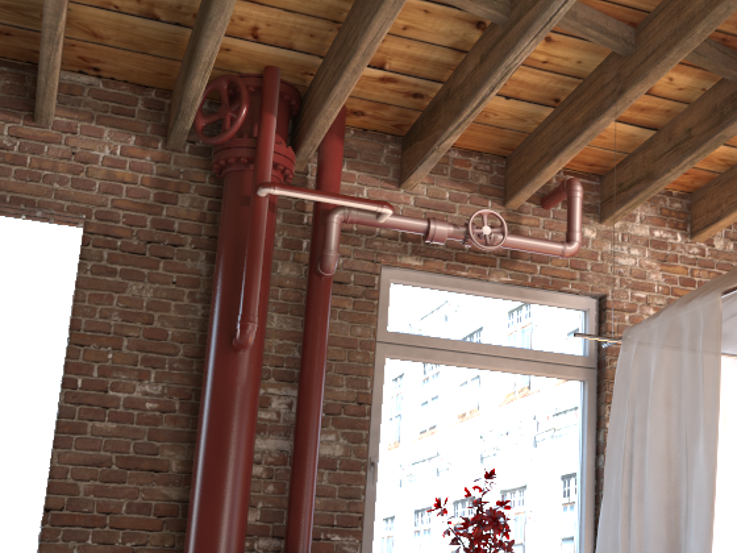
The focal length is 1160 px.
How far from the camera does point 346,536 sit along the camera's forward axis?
5.57 metres

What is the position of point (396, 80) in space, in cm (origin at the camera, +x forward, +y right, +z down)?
(560, 14, -93)

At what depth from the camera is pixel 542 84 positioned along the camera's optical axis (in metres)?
5.53

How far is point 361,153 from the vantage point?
6092 millimetres

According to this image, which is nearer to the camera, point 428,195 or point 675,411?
point 675,411

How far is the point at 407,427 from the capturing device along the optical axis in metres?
5.89

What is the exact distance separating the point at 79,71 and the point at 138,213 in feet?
2.38

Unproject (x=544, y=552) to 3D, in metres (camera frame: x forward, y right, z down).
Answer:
(5.91, 0.91, 1.43)

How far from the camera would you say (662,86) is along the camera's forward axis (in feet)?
17.9

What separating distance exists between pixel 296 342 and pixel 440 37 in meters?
1.63

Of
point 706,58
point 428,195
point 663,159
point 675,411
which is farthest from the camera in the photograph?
point 428,195

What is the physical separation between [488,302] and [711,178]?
1.47 m

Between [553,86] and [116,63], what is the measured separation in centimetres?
204

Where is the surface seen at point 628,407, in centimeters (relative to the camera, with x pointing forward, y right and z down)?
(450, 103, 52)

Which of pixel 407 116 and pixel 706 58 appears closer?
pixel 706 58

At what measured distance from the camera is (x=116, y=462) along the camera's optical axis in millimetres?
5381

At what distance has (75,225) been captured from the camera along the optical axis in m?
5.80

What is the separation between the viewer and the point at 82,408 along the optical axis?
5.40 meters

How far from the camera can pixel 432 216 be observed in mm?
6116

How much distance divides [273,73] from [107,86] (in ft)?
2.74

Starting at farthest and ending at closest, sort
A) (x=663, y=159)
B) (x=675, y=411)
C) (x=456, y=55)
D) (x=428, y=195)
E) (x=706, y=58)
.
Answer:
(x=428, y=195) > (x=663, y=159) > (x=456, y=55) > (x=706, y=58) > (x=675, y=411)

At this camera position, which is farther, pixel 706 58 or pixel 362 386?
pixel 362 386

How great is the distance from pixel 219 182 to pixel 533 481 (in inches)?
86.7
